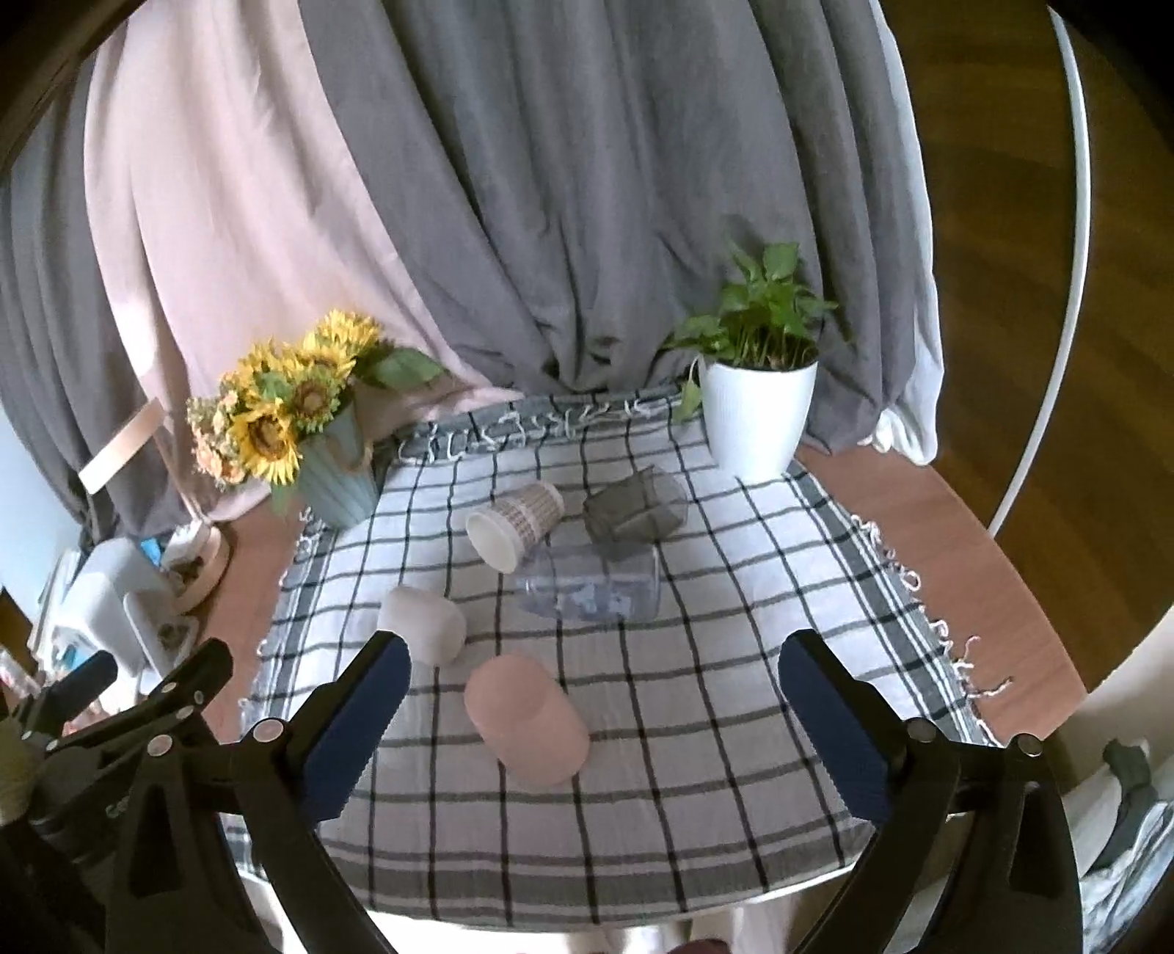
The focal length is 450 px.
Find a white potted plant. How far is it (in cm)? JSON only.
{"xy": [760, 396], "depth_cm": 44.4}
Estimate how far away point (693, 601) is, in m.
0.417
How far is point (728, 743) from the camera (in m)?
0.308
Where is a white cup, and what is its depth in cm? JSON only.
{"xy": [425, 624], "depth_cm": 36.6}
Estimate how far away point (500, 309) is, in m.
0.536
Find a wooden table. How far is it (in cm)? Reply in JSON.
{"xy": [947, 505], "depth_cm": 45.4}
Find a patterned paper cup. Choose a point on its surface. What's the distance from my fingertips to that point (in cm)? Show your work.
Where the fingertips would meet: at (596, 628), depth ≈ 12.9 cm
Patterned paper cup: at (513, 521), depth ≈ 44.9 cm
Forward = object depth - fingertip depth = 44.9 - 12.9 = 32.0 cm
Right of the fingertips ≈ -8.0 cm
Down from the fingertips ≈ -1.9 cm
Straight-line distance = sqrt(forward^2 + right^2 + down^2) = sqrt(32.0^2 + (-8.0)^2 + (-1.9)^2) = 33.0 cm
